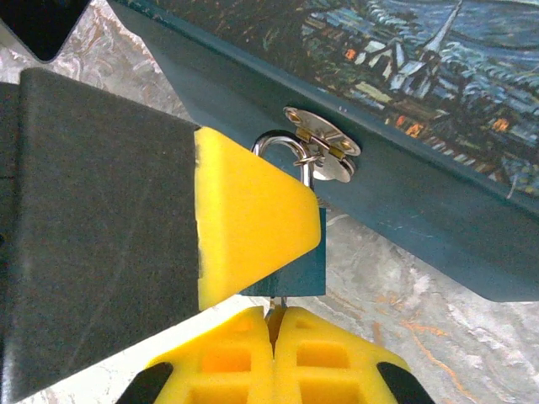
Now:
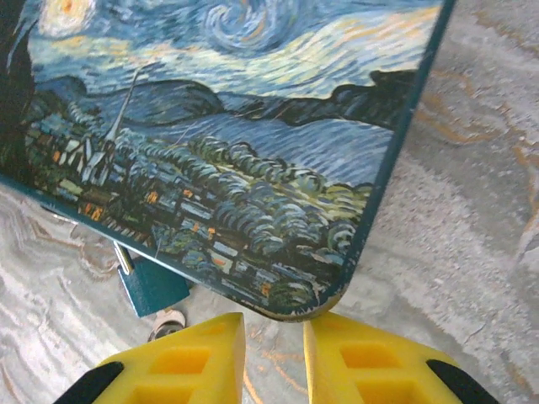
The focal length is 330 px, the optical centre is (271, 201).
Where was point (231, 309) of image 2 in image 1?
[371, 273]
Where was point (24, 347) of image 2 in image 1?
hidden
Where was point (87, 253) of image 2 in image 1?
hidden
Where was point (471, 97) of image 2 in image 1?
out of view
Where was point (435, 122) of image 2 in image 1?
out of view
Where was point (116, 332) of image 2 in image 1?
hidden
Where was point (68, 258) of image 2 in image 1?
hidden
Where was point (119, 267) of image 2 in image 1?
hidden
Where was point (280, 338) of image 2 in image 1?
[421, 310]
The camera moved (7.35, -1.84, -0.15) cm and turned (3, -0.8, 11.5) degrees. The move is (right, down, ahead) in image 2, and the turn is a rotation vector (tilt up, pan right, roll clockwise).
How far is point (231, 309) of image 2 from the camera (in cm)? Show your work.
Same point in image 1: (371, 273)
Lens distortion: small
Without the rotation = (371, 273) rotated by (-3, 0.8, -11.5) degrees = (392, 269)
Shift in x = 392 - 231 = 161 px
Pixels from centre = 392 - 271 = 121 px
Depth = (focal length * move right - pixels from centre * move ahead) / shift = (330 * 7.35 - 121 * (-0.15)) / 161 = (2425.5 - (-18.15)) / 161 = 2443.65 / 161 = 15.2 cm
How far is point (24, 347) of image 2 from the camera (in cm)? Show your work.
Same point in image 1: hidden, so can't triangulate
Depth by eye ≈ 17.4 cm
